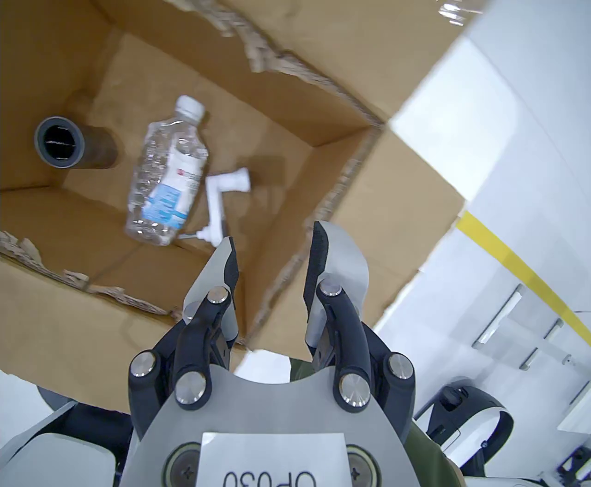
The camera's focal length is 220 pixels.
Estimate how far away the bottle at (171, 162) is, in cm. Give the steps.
Actual size ≈ 18.0 cm
Edge pixels: (146, 241), (192, 98)
Apparent size = √((192 − 146)² + (241 − 98)²) = 150 px
Distance from the camera = focal length × actual size ÷ apparent size = 220 × 18.0 ÷ 150 = 26.4 cm
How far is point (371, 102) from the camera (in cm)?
15.5
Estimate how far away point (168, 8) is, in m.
0.154
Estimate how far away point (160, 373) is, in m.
0.068
